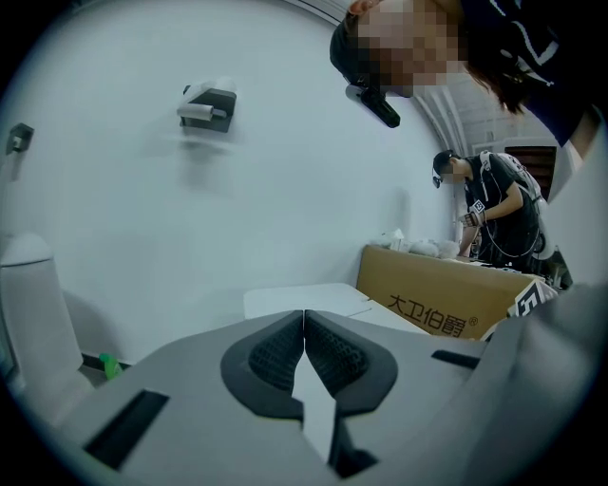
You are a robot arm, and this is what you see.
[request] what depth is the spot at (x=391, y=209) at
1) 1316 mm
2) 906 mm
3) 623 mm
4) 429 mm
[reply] 2) 906 mm
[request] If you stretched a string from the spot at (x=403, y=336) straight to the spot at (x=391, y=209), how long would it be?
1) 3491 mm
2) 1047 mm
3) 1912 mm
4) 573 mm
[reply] 2) 1047 mm
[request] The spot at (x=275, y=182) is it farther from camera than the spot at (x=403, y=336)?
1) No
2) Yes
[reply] 2) Yes
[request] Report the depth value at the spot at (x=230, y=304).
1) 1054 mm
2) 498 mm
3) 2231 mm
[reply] 2) 498 mm
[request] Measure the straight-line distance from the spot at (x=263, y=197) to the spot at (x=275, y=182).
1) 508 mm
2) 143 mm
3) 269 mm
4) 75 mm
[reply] 4) 75 mm
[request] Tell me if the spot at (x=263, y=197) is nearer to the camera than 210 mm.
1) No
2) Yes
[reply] 1) No
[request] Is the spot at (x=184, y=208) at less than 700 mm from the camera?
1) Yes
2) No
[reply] 1) Yes
